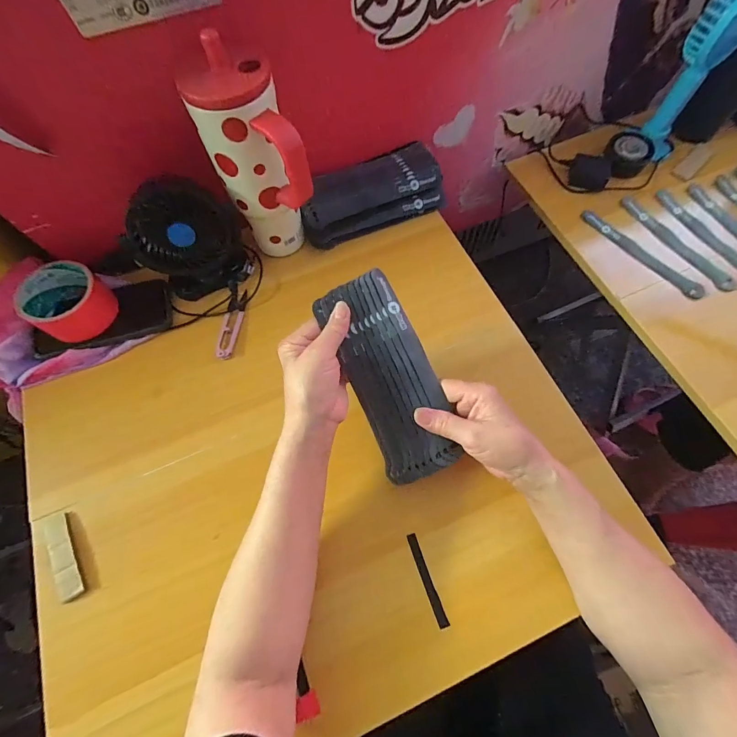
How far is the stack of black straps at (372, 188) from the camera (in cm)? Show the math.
Opposite edges: (302, 220), (441, 171)
Actual size ≈ 20.6 cm
Size in pixels = √((441 - 302)² + (220 - 171)²) = 147 px
Focal length ≈ 360 px
Depth = focal length × actual size / size in pixels = 360 × 20.6 / 147 = 50.4 cm
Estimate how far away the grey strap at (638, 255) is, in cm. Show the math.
Opposite edges: (580, 214), (702, 297)
Actual size ≈ 21.6 cm
Size in pixels = √((702 - 580)² + (297 - 214)²) = 148 px
Depth = focal length × actual size / size in pixels = 360 × 21.6 / 148 = 52.5 cm
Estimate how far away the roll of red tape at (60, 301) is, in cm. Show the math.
Opposite edges: (33, 271), (104, 332)
Actual size ≈ 11.2 cm
Size in pixels = √((104 - 33)² + (332 - 271)²) = 94 px
Depth = focal length × actual size / size in pixels = 360 × 11.2 / 94 = 42.9 cm
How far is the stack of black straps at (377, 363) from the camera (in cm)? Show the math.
Opposite edges: (346, 283), (433, 474)
Actual size ≈ 20.5 cm
Size in pixels = √((433 - 346)² + (474 - 283)²) = 210 px
Depth = focal length × actual size / size in pixels = 360 × 20.5 / 210 = 35.1 cm
